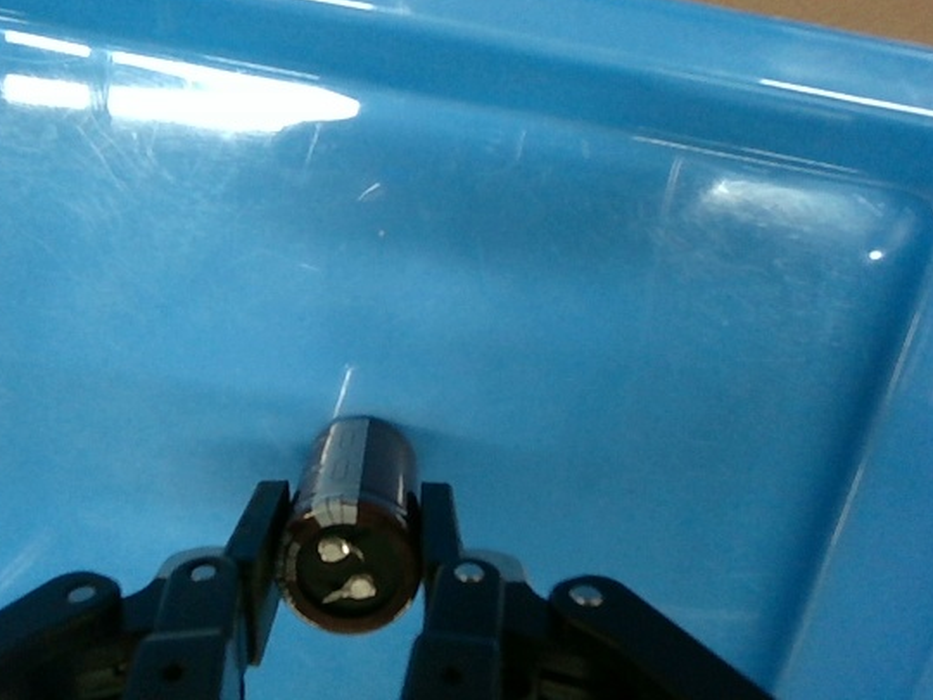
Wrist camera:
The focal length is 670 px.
In the picture, is moving to the blue tray seen at (194, 185) from the centre a move towards or away from the left edge?
Towards.
Should a rope on the blue tray seen at (194, 185) be pulled rightwards to centre it in the frame?
Yes.
